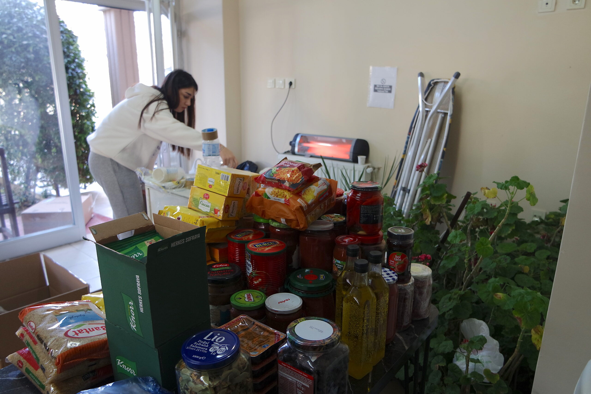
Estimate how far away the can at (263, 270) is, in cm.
100.4
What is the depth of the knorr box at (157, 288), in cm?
76.5
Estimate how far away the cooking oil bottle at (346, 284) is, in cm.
95.3
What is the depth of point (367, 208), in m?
1.02
